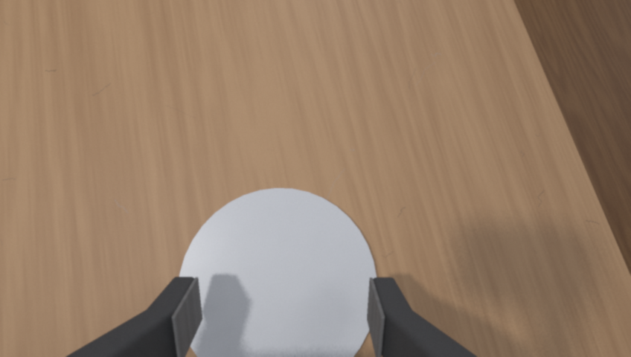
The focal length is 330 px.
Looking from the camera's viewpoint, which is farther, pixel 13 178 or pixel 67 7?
pixel 67 7

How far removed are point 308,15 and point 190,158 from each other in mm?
107

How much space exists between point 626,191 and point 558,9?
1.813ft

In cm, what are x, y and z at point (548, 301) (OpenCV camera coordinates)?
(11.7, 6.2, 16.4)

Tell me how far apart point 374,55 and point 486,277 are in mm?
134

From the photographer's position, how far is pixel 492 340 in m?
0.158

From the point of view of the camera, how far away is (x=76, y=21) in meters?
0.180

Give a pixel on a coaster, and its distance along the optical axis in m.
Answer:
[280,278], 0.153 m

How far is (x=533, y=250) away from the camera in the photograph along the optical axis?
6.66 inches

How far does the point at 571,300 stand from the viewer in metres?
0.165

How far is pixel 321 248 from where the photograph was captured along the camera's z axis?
0.518 feet

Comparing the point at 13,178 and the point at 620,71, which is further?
the point at 620,71

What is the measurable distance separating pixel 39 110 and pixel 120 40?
55 mm

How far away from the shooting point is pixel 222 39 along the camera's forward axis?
0.604ft

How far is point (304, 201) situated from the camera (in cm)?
16.2

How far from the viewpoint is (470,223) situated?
0.558 ft

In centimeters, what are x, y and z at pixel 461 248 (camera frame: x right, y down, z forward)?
(7.5, 3.6, 16.7)
